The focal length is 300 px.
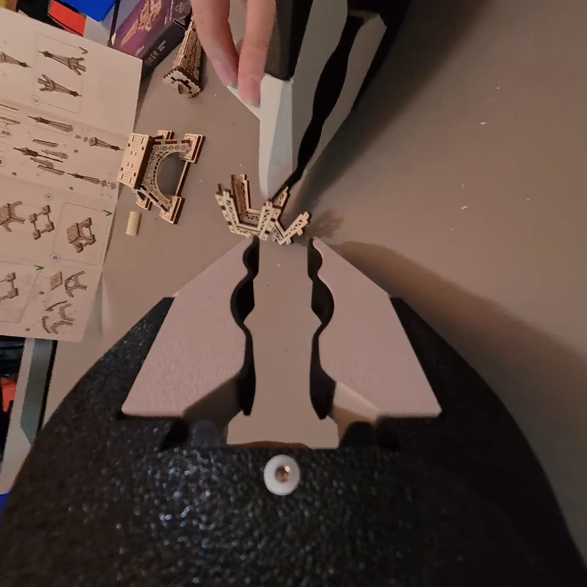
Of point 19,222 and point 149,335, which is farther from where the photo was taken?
point 19,222

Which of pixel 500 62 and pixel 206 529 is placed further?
pixel 500 62

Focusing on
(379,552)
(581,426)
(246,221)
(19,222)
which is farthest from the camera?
(19,222)

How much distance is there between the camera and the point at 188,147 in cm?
25.0

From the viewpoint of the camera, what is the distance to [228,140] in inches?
9.08

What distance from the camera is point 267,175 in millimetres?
152

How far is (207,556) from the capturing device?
4.4 centimetres

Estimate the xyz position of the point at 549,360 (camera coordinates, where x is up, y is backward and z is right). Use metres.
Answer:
(-0.023, -0.111, 0.091)

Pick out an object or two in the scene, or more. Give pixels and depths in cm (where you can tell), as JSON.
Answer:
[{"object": "zigzag lattice assembly", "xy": [256, 216]}, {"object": "purple box", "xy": [153, 25], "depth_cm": 29.4}, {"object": "small pale peg", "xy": [133, 222], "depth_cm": 30.4}, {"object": "open instruction sheet", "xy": [19, 166], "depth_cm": 30.6}, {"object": "tower spire", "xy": [187, 67], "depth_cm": 24.9}]

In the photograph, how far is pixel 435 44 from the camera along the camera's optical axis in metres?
0.140

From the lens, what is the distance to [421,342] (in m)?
0.083

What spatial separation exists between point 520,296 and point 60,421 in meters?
0.148

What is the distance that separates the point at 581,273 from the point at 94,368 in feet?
0.510

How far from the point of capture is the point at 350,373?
2.91 inches

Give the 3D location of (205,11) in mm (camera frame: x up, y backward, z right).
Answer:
(125, -120, -39)

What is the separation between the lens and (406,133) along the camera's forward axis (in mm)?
146

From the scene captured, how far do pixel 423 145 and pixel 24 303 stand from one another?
393 millimetres

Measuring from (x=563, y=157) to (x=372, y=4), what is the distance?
10.6 cm
